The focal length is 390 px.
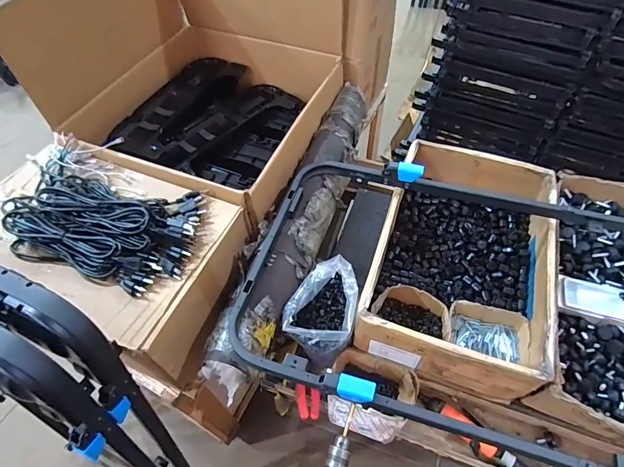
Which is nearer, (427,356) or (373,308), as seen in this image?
(427,356)

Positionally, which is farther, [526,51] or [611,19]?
[526,51]

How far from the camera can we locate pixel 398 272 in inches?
37.24

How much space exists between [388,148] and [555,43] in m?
0.904

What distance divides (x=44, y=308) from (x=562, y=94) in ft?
5.567

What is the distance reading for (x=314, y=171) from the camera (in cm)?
88.5

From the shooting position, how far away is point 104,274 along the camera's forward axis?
2.374 ft

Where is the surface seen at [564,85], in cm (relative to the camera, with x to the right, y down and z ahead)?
(92.9, -54.7, 142.0)

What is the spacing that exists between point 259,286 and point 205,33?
0.871 m

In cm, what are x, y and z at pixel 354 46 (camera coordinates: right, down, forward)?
(11.8, -51.6, 106.5)

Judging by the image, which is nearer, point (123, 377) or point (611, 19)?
point (123, 377)

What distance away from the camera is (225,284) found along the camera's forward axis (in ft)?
2.692

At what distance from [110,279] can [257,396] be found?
792 mm

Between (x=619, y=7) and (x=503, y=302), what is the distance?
101.8 centimetres

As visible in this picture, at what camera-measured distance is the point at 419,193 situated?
105.4 centimetres

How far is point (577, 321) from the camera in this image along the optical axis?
80.7 cm

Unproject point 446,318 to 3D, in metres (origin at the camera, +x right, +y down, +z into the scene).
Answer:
(0.283, 0.178, 0.810)

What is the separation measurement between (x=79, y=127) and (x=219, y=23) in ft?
1.653

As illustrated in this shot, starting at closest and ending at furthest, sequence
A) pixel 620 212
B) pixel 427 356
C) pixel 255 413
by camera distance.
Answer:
pixel 427 356, pixel 620 212, pixel 255 413

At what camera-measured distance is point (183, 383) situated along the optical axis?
798mm

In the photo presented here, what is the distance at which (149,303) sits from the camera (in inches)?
27.06

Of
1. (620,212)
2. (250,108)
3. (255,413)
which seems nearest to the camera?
(620,212)

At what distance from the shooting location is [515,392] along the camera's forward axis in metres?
0.719
